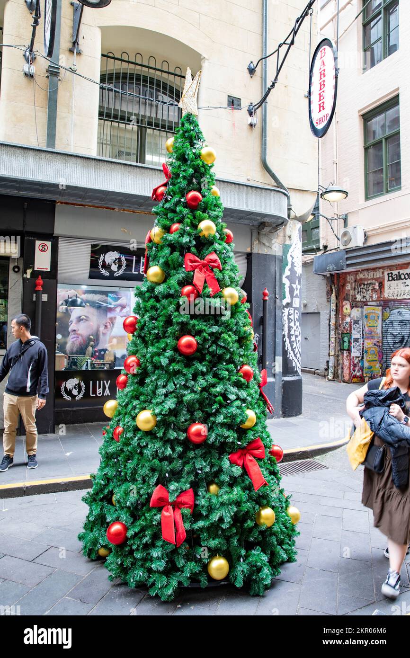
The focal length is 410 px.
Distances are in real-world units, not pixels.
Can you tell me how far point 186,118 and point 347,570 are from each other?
382 cm

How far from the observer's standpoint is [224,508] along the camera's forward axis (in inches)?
107

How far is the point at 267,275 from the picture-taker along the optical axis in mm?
8688

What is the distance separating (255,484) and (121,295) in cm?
616

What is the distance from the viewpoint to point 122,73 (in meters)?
8.48

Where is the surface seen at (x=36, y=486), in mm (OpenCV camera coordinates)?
(-2006, 1882, 4895)

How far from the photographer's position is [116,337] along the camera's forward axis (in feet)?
27.5

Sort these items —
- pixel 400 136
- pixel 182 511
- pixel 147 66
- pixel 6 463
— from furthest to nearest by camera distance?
pixel 400 136
pixel 147 66
pixel 6 463
pixel 182 511

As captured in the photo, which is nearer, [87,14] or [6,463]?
[6,463]

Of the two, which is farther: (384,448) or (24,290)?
(24,290)

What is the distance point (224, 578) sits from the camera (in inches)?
115

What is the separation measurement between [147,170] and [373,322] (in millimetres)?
10896

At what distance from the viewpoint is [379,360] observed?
14.9m

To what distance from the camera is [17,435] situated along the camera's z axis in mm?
6941

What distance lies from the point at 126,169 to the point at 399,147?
10.3m

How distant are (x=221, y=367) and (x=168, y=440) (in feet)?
2.07

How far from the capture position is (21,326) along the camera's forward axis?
5.37 metres

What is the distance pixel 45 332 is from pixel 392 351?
11776mm

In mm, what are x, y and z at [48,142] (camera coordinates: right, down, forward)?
(-2647, -3151, 6945)

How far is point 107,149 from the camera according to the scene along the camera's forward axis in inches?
334

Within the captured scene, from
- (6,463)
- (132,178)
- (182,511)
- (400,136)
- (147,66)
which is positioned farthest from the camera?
(400,136)

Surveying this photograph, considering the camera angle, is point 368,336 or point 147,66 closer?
point 147,66

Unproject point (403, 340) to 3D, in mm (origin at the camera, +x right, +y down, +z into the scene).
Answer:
(6571, 385, 13617)
